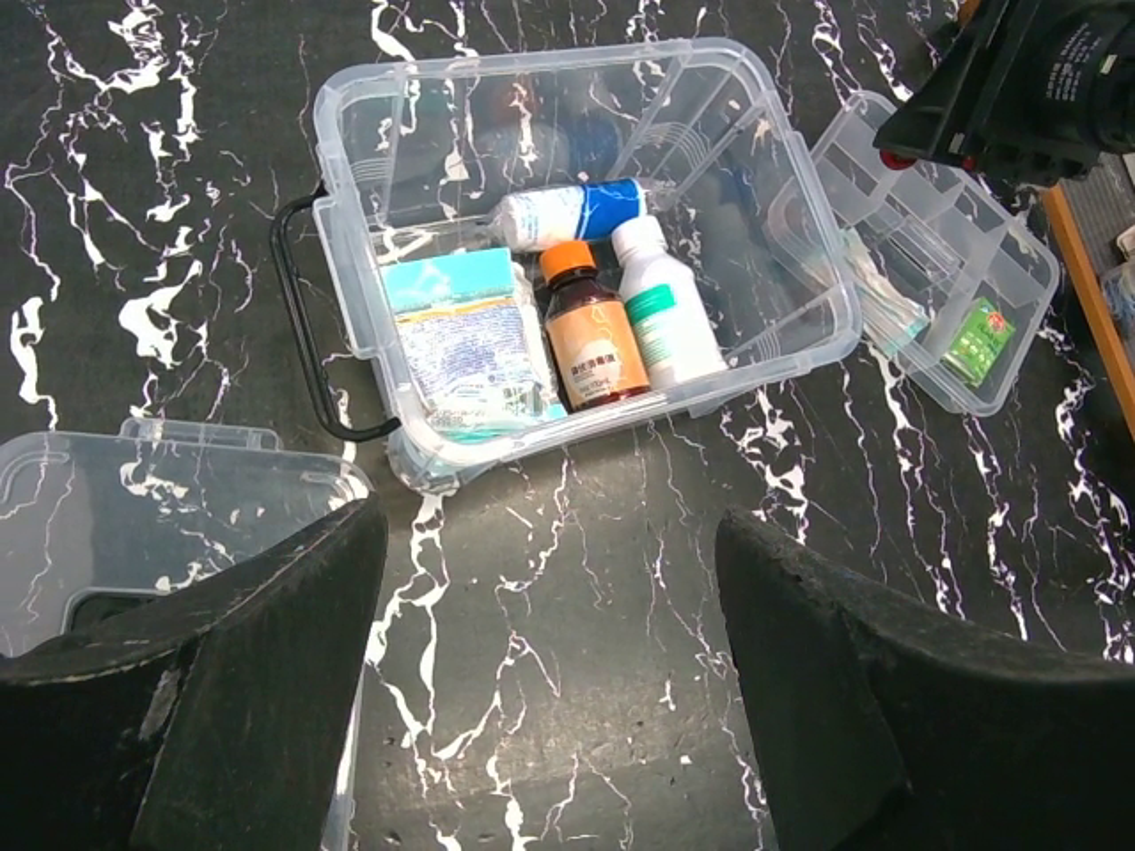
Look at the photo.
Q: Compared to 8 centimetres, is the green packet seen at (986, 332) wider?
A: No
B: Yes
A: A
